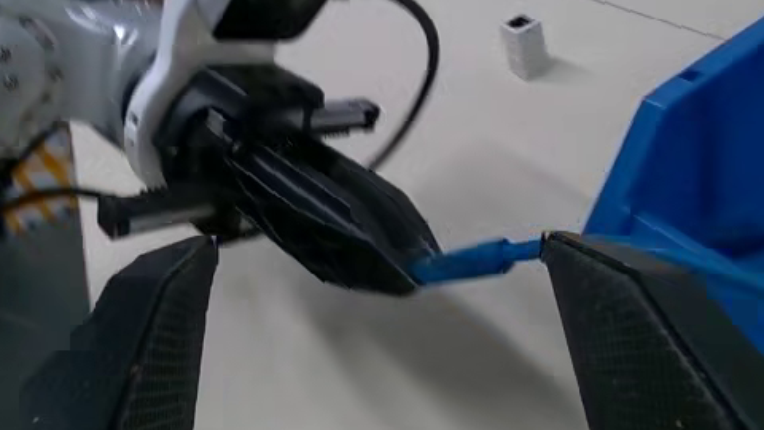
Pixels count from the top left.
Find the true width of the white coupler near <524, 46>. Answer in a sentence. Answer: I'd estimate 2.4cm.
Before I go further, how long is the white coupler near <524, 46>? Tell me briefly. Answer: Best guess, 4.1cm.
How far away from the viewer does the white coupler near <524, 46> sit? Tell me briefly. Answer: Somewhere near 37.4cm.
